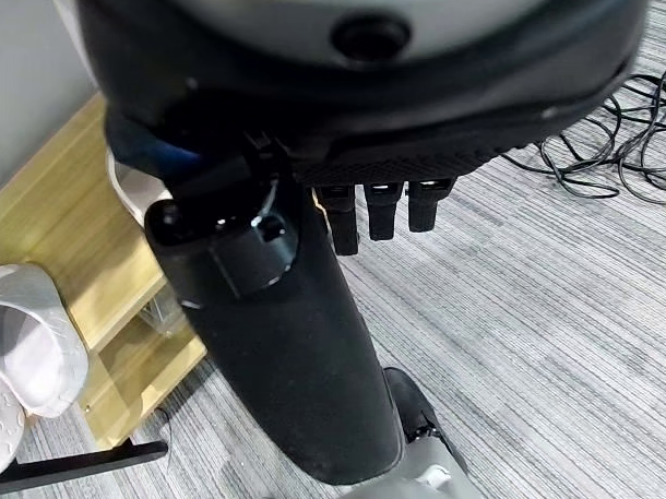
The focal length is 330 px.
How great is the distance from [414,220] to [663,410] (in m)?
0.52

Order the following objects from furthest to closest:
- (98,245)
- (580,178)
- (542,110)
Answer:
(580,178) > (98,245) > (542,110)

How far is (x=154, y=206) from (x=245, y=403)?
1.85 inches

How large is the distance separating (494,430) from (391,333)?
200 millimetres

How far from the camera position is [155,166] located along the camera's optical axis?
0.06 metres

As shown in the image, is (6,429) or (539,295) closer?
(6,429)

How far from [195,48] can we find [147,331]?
618 mm

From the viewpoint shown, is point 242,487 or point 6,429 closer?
point 6,429

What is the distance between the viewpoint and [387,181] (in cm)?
7.0

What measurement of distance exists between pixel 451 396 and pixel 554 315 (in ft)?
0.66

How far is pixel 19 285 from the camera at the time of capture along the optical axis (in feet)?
1.30

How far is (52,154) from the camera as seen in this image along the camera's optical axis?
17.51 inches

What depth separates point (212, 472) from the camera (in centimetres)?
54.7

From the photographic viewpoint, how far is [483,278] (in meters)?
0.54

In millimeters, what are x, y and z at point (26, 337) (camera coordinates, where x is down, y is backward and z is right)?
(101, -377, -349)

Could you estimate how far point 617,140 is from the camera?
0.56 m

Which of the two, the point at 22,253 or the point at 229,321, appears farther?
the point at 22,253

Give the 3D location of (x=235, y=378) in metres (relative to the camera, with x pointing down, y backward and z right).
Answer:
(0.027, -0.069, -0.021)

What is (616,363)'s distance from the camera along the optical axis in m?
0.45

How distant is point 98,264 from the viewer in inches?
16.42

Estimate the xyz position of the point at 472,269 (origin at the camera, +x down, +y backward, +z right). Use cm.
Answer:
(3.3, -55.3, 23.5)

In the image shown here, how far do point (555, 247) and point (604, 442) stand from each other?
0.28 m

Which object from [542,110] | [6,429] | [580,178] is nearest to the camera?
[542,110]
